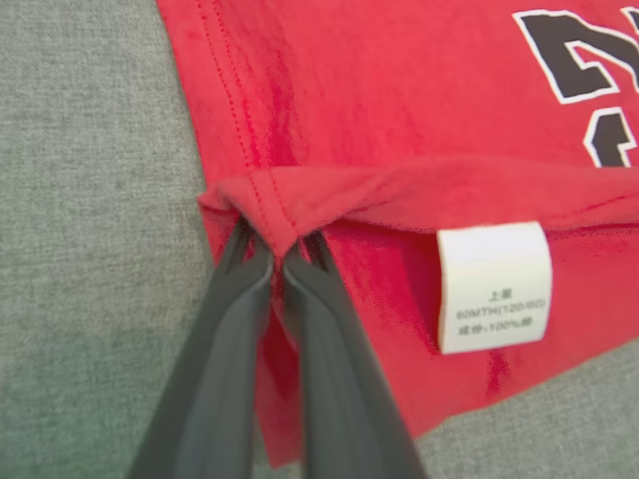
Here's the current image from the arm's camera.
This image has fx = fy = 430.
Question: Can you tell whether the white care label at (495,257) is broader than 4 centimeters?
Answer: No

Question: For this image, determine the depth of the garment at (503,52). I need it in cm.
Answer: About 16.6 centimeters from the camera.

Question: What's the distance from my viewpoint to the white care label at (495,257) in cm?
Answer: It's roughly 10.3 centimeters from the lens.

